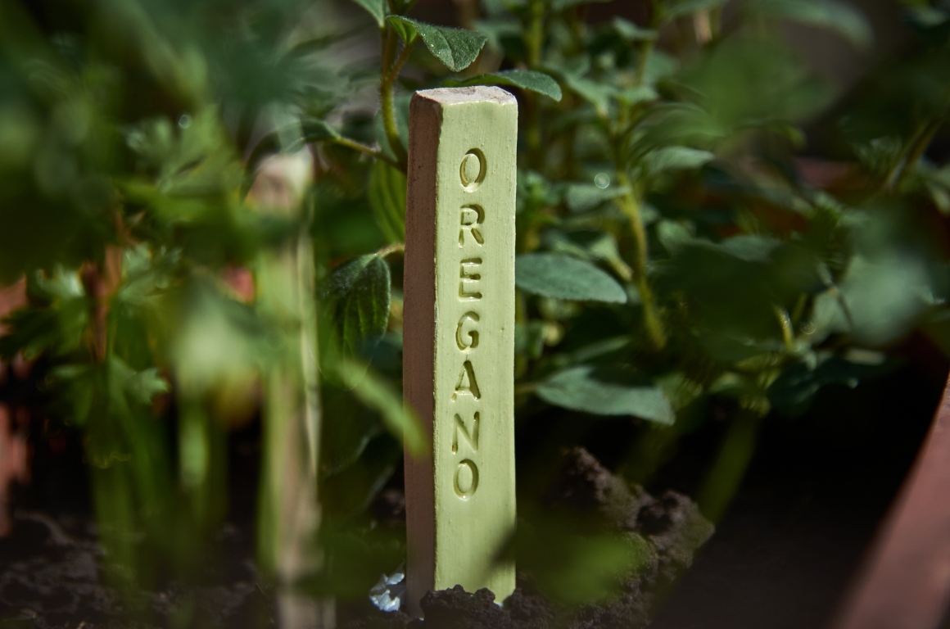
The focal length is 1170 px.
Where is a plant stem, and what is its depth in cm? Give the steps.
Location: (641, 260)
Edges: (622, 169), (658, 348)
Size in the image = sqrt((658 - 622)^2 + (348 - 169)^2) = 183 px
Actual size: about 3.7 cm
Depth = focal length * actual size / size in the image = 1170 * 3.7 / 183 = 23.7 cm
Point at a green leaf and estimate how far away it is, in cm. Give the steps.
Location: (607, 393)
Edges: (542, 382), (671, 407)
Size in the image = sqrt((671 - 542)^2 + (407 - 382)^2) = 131 px
Actual size: about 2.4 cm
Depth = focal length * actual size / size in the image = 1170 * 2.4 / 131 = 21.4 cm
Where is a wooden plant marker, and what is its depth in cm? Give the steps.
Location: (460, 338)
Edges: (460, 581), (463, 88)
Size in the image = sqrt((463 - 460)^2 + (581 - 88)^2) = 493 px
Actual size: about 7.4 cm
Depth = focal length * actual size / size in the image = 1170 * 7.4 / 493 = 17.6 cm
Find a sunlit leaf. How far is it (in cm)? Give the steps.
Location: (517, 81)
Edges: (446, 81), (559, 85)
Size in the image = sqrt((559 - 446)^2 + (85 - 81)^2) = 113 px
Actual size: about 1.8 cm
Depth = focal length * actual size / size in the image = 1170 * 1.8 / 113 = 18.6 cm
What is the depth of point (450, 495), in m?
0.181
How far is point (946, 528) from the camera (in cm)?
14.5
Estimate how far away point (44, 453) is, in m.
0.254
